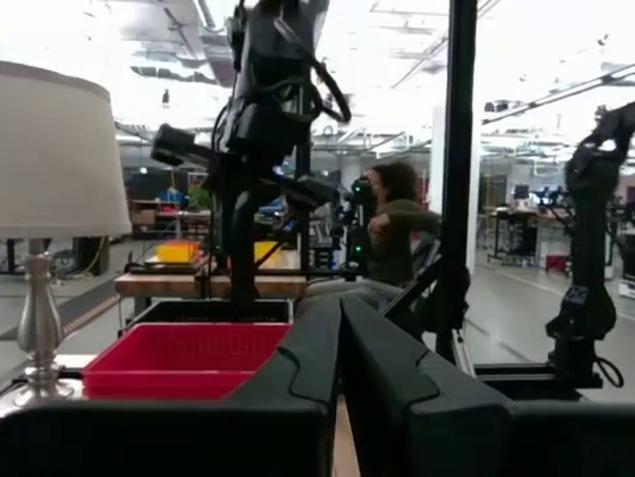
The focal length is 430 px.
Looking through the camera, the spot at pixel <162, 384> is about 0.267 m away.
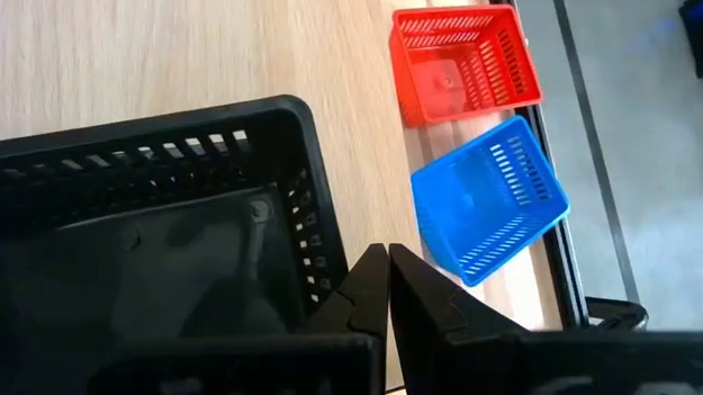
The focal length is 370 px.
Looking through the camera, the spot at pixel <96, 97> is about 0.168 m away.
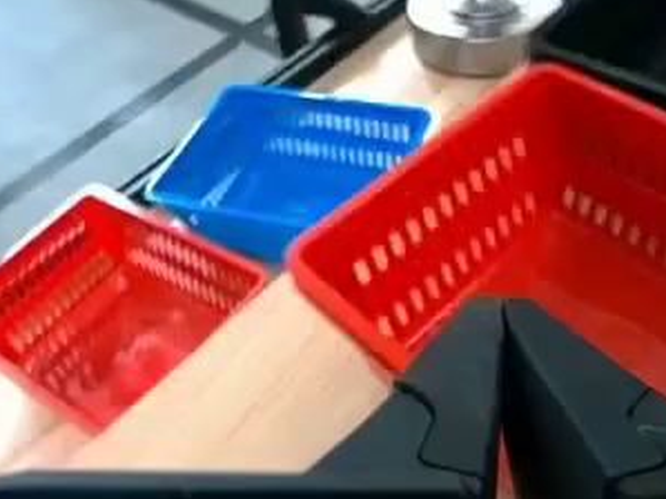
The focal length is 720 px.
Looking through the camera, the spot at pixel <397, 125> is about 0.478 m away.
